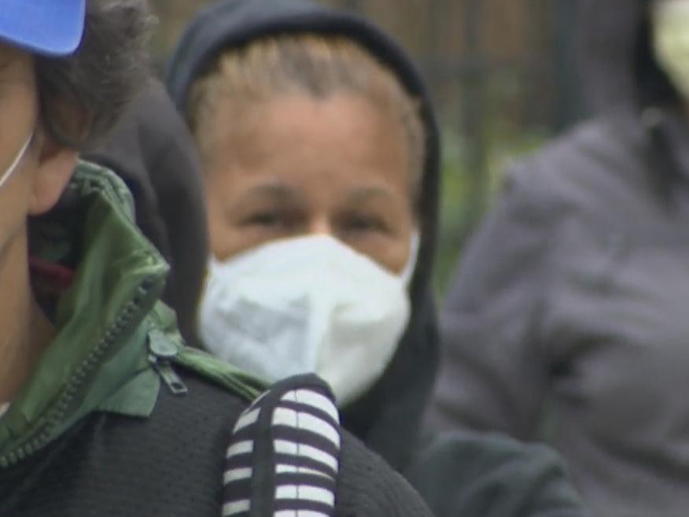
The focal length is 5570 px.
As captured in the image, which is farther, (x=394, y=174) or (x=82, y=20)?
(x=394, y=174)

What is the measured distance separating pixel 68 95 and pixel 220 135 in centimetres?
202

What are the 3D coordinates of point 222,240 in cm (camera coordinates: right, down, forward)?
(-15, -2, 686)

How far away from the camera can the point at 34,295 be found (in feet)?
16.6

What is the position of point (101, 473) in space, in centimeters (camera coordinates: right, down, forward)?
(-20, 18, 464)

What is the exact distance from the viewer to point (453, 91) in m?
18.1

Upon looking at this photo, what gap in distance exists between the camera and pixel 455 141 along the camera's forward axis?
57.9 ft

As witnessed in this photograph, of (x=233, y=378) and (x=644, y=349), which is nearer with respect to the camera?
(x=233, y=378)

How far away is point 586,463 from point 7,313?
3757 millimetres

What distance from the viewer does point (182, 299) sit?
6.19m

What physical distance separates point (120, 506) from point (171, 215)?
1636mm

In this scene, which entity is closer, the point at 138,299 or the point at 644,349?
the point at 138,299

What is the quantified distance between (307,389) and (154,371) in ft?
0.55

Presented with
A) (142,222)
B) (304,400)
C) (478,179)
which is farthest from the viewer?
(478,179)

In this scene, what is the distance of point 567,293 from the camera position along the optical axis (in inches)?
336

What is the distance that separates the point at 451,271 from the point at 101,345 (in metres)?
10.7

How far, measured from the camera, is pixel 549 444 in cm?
926

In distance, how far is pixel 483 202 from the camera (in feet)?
50.3

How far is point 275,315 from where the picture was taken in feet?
21.7

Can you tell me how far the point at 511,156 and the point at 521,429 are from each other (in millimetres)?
7323

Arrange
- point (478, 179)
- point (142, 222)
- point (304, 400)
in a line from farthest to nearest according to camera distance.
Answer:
point (478, 179)
point (142, 222)
point (304, 400)

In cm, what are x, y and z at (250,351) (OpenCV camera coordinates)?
(-11, 11, 673)

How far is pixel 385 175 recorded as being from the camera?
6758 millimetres
